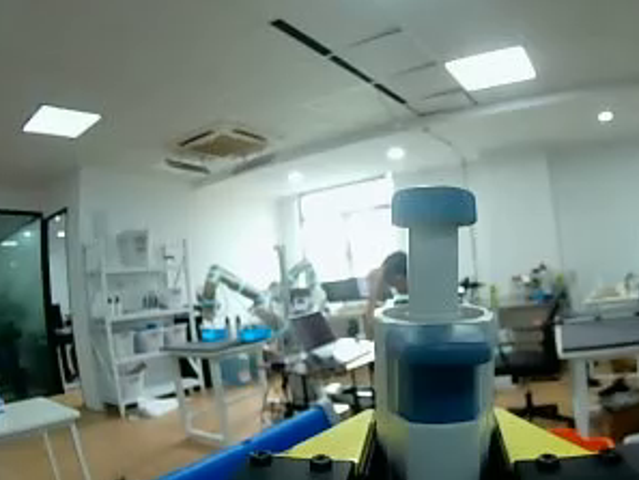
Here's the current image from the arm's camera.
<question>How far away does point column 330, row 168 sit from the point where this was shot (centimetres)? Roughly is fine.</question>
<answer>Its depth is about 560 centimetres.</answer>
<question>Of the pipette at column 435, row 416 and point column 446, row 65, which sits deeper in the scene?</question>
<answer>point column 446, row 65</answer>
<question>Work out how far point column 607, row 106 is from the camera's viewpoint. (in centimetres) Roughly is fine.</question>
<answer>Point column 607, row 106 sits about 361 centimetres away.</answer>
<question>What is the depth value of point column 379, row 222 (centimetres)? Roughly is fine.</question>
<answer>It's roughly 611 centimetres from the lens.</answer>
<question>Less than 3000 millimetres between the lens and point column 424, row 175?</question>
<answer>no</answer>
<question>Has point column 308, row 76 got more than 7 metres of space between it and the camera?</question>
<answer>no</answer>
